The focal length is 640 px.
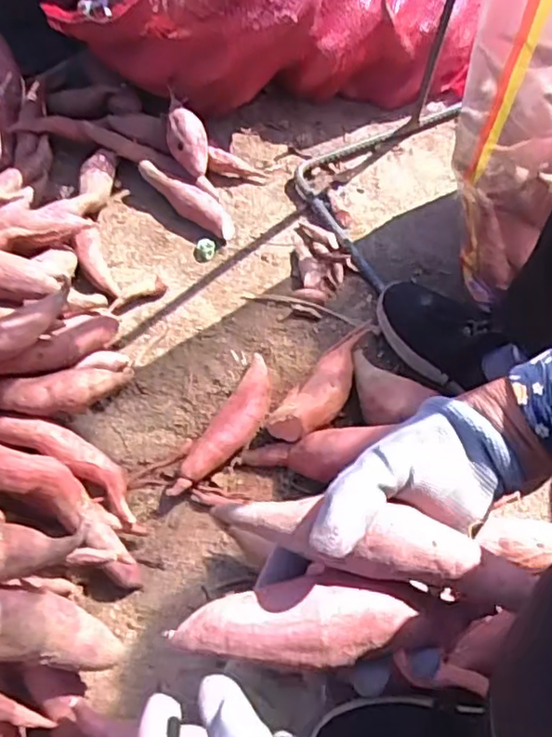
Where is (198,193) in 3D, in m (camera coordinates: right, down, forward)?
(-0.099, -0.224, 0.820)

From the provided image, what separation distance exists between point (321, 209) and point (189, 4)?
0.30 m

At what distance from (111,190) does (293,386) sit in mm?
385

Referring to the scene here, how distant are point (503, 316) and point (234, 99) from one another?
1.790ft

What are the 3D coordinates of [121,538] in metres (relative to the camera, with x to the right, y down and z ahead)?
(-0.141, 0.155, 0.585)

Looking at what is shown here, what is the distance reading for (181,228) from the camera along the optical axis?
0.82m

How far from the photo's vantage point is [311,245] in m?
0.81

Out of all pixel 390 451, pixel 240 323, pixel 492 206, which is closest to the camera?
pixel 390 451

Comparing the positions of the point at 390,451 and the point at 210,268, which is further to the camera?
the point at 210,268

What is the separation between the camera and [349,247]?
804 millimetres

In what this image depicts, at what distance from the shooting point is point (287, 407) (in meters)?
0.63

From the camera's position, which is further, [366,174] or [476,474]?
[366,174]

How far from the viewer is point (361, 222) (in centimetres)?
84.3

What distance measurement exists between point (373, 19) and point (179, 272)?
458mm

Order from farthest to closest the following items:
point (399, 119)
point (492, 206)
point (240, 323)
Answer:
point (399, 119), point (240, 323), point (492, 206)

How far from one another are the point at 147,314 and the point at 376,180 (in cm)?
38.1

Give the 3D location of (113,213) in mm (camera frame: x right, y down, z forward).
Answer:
(-213, -204, 840)

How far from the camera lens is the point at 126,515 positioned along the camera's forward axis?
1.915ft

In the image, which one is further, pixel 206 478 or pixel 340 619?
pixel 206 478

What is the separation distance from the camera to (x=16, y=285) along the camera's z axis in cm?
57.6

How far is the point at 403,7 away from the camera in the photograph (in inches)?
35.72

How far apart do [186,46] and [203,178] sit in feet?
0.54

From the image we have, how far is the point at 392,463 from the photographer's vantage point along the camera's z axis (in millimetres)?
310
